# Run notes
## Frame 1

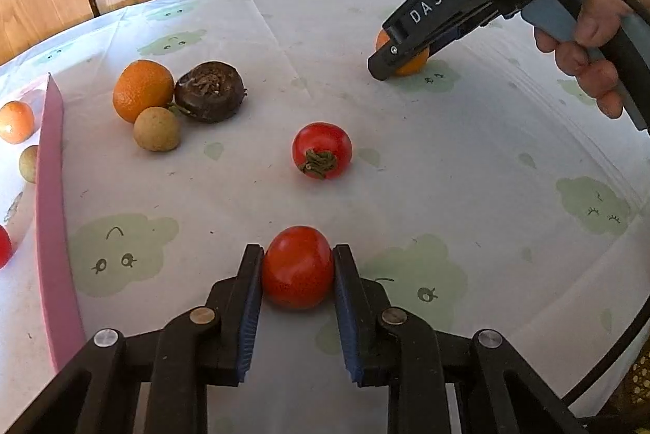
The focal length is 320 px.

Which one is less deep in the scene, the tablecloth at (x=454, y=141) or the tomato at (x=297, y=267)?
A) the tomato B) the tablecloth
A)
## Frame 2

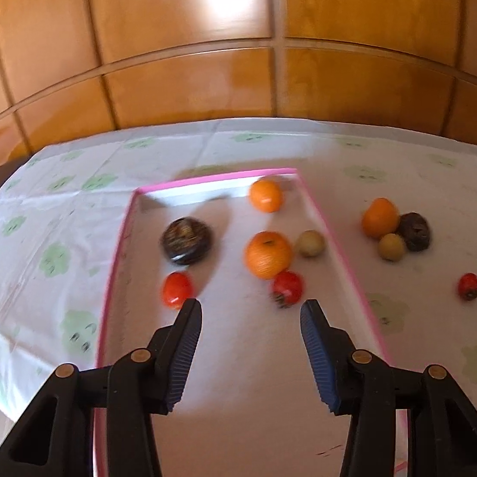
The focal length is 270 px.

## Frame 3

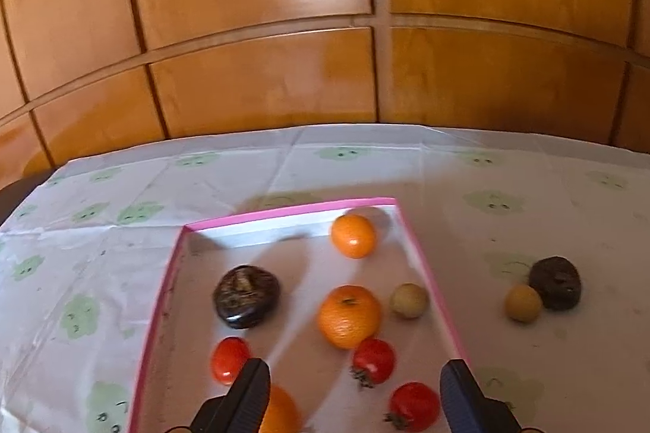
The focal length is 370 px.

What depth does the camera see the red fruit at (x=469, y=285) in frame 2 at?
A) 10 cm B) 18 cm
B)
